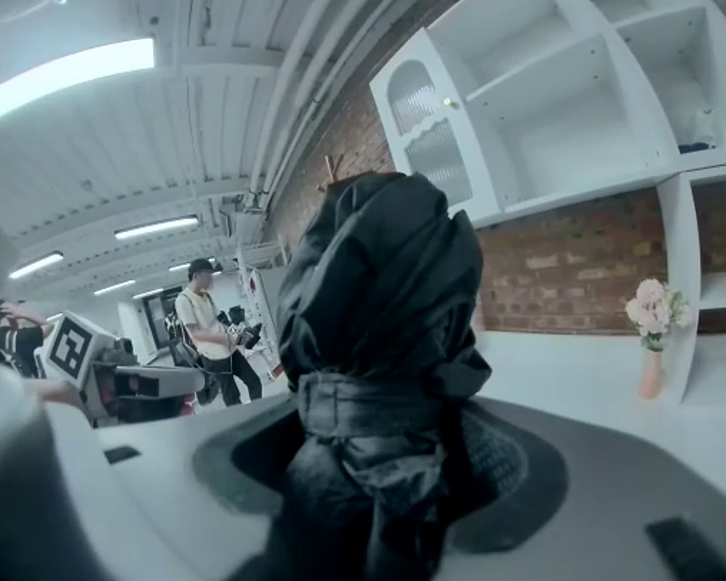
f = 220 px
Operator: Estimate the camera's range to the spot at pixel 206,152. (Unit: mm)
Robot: approximately 1843 millimeters
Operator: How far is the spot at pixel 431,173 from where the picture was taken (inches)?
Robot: approximately 22.8 inches
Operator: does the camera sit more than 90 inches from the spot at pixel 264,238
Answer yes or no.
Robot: yes
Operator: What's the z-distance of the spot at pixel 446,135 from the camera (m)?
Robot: approximately 0.499 meters
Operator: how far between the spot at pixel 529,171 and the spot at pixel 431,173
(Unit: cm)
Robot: approximately 31.8 centimeters
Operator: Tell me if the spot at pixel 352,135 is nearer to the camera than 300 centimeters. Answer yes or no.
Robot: yes
